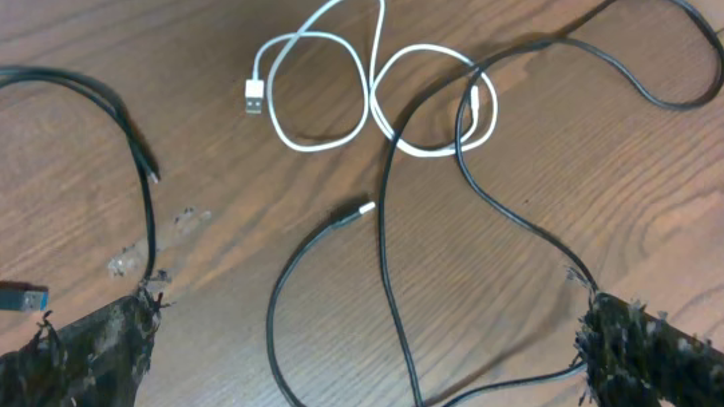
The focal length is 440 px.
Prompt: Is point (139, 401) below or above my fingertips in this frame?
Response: below

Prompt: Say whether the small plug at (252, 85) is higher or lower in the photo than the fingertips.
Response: higher

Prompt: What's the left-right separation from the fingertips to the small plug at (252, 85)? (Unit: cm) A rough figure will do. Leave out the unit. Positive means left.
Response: +9

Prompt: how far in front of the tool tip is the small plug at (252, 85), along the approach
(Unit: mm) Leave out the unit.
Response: 273

